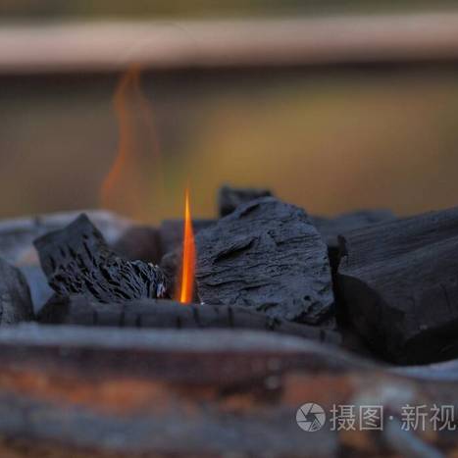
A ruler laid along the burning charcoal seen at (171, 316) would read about 0.120 m.
